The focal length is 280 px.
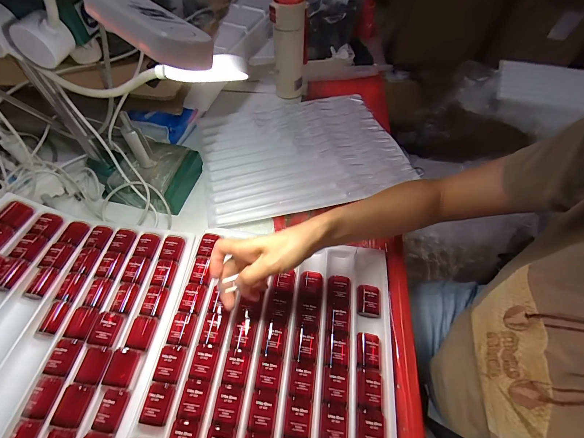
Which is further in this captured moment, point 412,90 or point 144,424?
point 412,90

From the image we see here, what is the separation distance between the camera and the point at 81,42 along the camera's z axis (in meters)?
0.254

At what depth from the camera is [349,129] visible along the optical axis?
23.69 inches

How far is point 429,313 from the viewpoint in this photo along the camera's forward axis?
18.13 inches

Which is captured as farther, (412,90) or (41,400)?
(412,90)

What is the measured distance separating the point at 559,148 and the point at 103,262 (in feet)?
1.847

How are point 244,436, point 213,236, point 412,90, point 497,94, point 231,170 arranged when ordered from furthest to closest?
point 412,90 > point 497,94 > point 231,170 > point 213,236 > point 244,436

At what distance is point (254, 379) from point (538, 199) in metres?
0.356

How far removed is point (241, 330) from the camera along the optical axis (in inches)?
14.15

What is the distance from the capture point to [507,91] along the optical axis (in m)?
0.993

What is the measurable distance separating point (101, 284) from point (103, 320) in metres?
0.056

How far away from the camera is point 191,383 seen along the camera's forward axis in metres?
0.322

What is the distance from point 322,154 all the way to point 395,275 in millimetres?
270

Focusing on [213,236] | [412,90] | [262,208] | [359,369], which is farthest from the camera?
[412,90]

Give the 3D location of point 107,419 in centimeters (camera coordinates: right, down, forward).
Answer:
(-21.1, 22.9, 30.0)

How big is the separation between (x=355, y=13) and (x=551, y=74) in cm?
80.4

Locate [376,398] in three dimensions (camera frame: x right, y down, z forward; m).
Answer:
(0.098, 0.212, 0.323)

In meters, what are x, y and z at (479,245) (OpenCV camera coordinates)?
(0.518, 0.076, 0.788)

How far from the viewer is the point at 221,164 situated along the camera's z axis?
0.558m

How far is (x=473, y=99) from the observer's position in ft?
3.207

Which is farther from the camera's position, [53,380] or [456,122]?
[456,122]

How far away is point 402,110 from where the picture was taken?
4.076ft

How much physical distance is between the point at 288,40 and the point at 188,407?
0.684 meters
